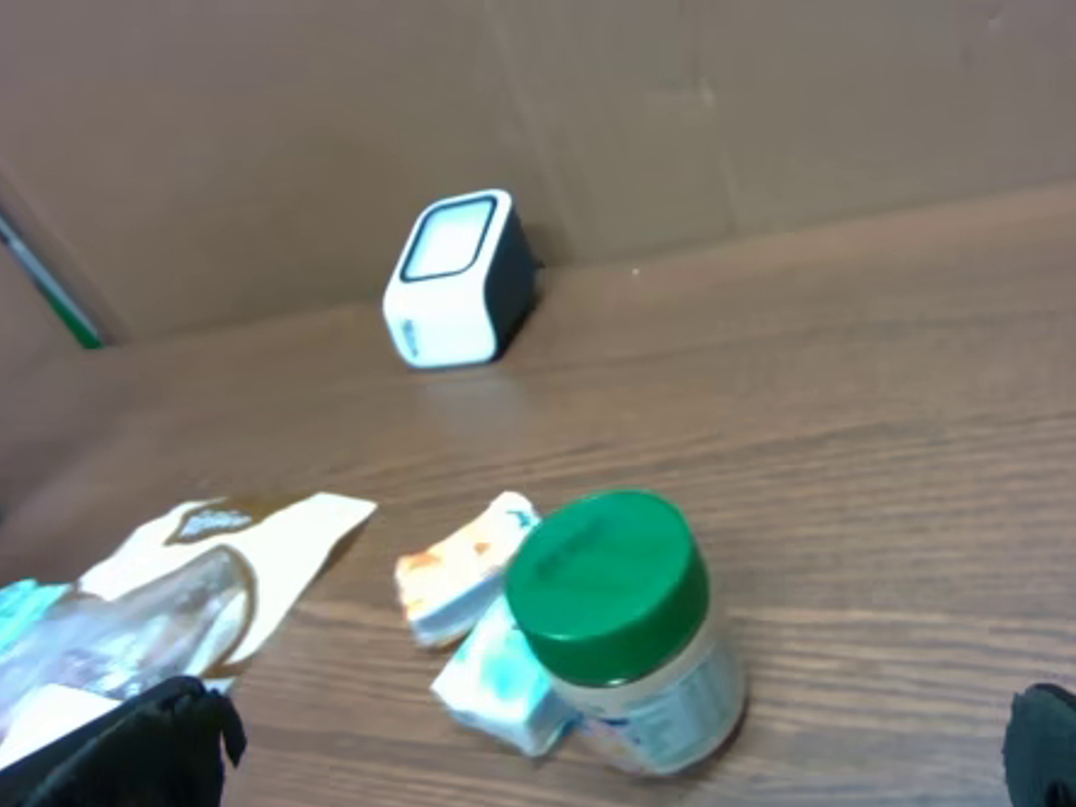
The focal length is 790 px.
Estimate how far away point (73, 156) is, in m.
0.79
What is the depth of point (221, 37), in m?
0.66
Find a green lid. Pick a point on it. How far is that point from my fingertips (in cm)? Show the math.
Where the fingertips would meet: at (631, 721), depth ~ 9.5 cm
Green lid: at (604, 577), depth ~ 25.1 cm
Forward = object depth - fingertip depth = 25.1 - 9.5 = 15.6 cm
Right of the fingertips ~ -0.9 cm
Down from the fingertips ~ 1.2 cm
Straight-line distance = sqrt(forward**2 + right**2 + down**2) = sqrt(15.6**2 + (-0.9)**2 + 1.2**2) = 15.7 cm
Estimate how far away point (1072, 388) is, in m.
0.37
